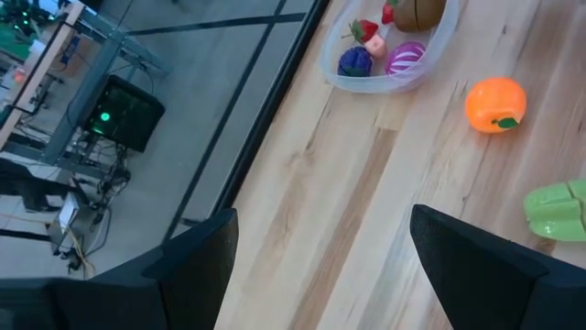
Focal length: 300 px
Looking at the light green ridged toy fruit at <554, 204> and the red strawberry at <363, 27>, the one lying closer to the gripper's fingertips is the light green ridged toy fruit.
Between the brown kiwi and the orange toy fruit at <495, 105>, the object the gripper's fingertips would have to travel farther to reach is the brown kiwi.
